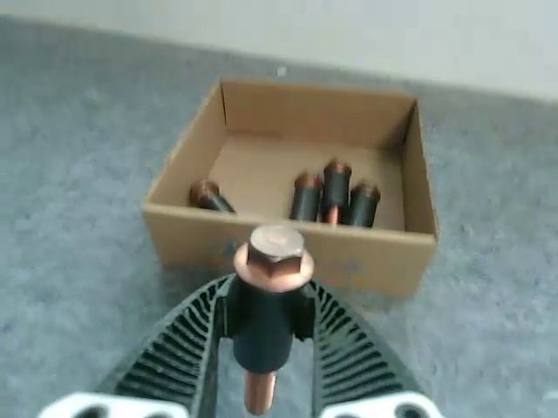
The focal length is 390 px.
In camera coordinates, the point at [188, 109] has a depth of 37.6cm.
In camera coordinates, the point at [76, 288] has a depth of 22.9cm.
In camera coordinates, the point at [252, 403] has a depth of 13.6cm.
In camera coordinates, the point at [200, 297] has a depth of 10.9cm.
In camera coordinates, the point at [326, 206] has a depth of 26.0cm.
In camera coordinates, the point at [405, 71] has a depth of 42.3cm.
